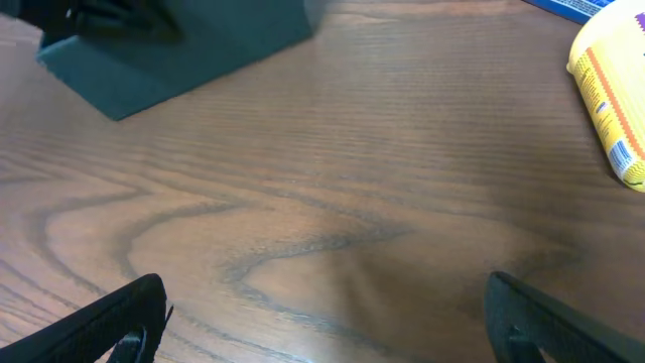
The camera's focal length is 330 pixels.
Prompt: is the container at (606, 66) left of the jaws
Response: nope

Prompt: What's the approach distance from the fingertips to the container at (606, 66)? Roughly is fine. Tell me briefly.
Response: 10 centimetres forward.

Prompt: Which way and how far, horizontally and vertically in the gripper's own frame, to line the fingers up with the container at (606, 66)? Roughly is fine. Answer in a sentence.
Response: Move 14 centimetres right and 6 centimetres up.

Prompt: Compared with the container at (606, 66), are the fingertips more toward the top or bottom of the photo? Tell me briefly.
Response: The fingertips are nearer the bottom of the photo than the container at (606, 66).

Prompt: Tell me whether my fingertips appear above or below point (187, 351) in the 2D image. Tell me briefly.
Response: The fingertips appear above point (187, 351) in the 2D image.

